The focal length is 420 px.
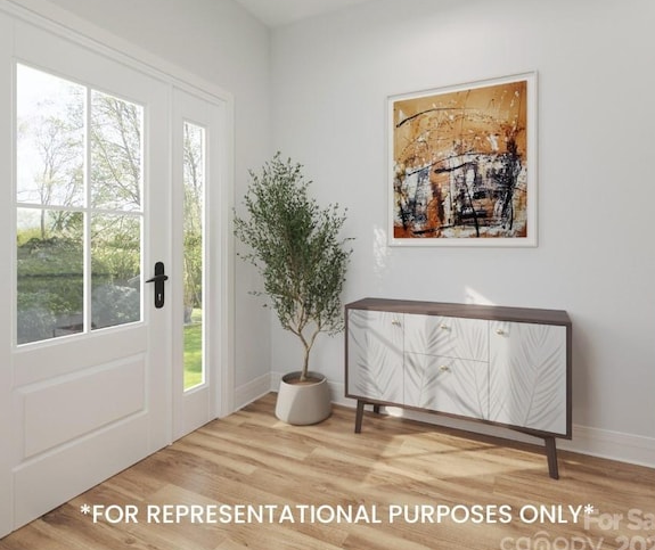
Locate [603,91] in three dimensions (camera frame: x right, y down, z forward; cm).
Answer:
(144, -96, 218)

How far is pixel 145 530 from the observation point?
1.72 m

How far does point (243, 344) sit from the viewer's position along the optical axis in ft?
9.84

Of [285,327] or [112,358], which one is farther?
[285,327]

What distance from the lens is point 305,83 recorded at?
304 centimetres

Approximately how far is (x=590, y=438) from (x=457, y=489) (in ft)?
2.91

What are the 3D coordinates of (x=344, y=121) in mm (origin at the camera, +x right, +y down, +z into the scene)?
(118, -1053, 2895)

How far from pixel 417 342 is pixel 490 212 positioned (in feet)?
2.87

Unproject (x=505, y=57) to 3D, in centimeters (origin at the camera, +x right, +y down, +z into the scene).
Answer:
(102, -125, 241)

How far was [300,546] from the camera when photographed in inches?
63.6

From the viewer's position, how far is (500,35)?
7.92 ft

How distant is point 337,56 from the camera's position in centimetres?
290

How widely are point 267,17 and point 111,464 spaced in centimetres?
297

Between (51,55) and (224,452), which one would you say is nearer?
(51,55)

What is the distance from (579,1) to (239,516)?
3031 millimetres

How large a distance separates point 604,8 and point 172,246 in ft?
8.66

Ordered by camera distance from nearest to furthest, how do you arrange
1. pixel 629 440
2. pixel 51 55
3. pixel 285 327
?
pixel 51 55 < pixel 629 440 < pixel 285 327

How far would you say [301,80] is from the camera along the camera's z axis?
10.0 ft

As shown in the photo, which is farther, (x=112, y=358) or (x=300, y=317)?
(x=300, y=317)

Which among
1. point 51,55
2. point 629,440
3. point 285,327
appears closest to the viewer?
point 51,55

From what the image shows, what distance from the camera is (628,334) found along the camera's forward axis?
2183mm

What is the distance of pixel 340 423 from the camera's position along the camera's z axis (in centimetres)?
272

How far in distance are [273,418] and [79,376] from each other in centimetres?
123
